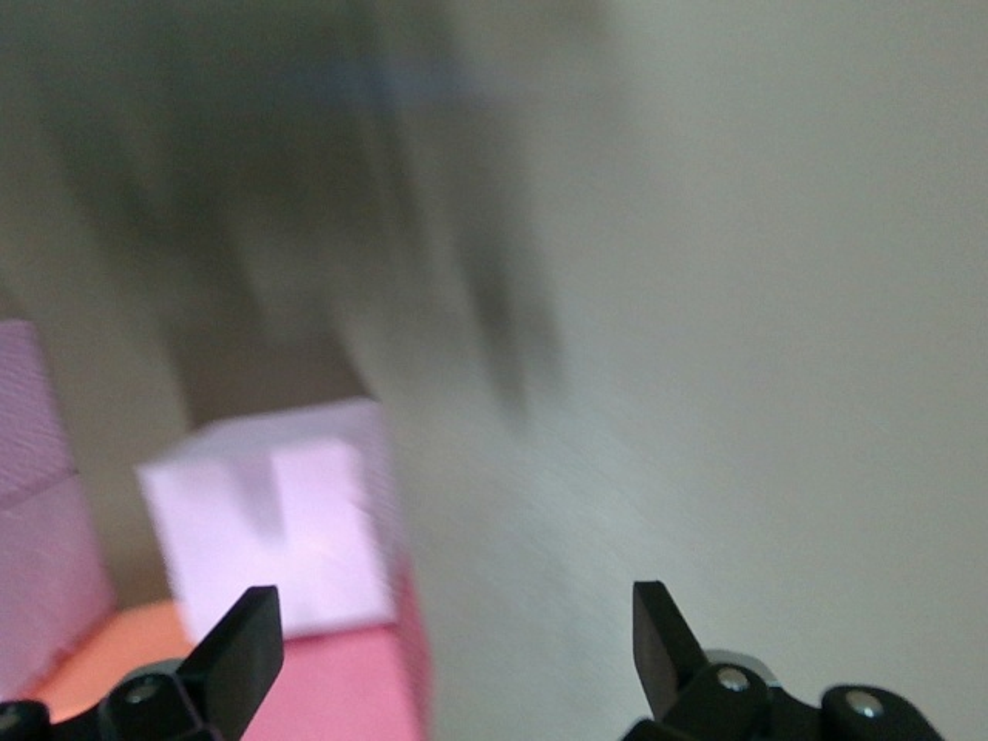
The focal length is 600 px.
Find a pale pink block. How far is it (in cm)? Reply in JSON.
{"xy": [56, 590], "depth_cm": 22.3}
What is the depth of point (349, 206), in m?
0.230
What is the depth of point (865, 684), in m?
0.277
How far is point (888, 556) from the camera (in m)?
0.269
